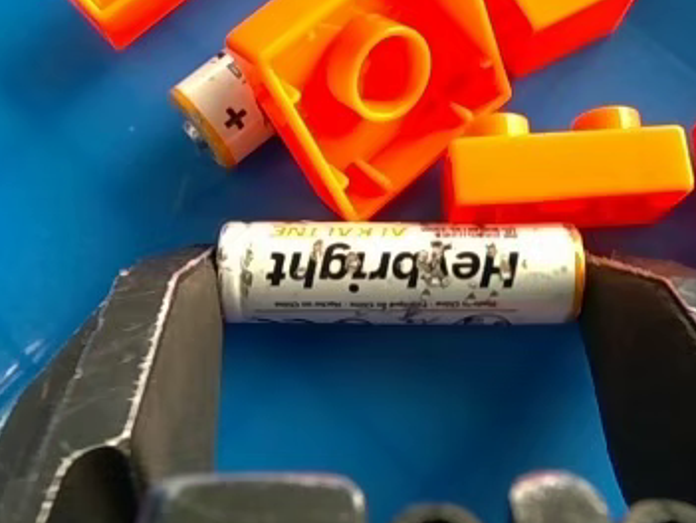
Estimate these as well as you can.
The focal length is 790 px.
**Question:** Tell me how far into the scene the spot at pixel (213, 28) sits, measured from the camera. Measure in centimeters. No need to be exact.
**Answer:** 13 centimeters

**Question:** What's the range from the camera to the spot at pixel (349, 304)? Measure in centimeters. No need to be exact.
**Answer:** 11 centimeters

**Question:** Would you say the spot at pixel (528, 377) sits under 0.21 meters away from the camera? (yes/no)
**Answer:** Yes

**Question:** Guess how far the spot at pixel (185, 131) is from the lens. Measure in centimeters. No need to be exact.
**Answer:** 13 centimeters

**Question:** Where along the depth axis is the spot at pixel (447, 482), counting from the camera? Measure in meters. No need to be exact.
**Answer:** 0.11 meters

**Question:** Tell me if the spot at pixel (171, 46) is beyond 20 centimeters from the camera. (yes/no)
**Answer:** No

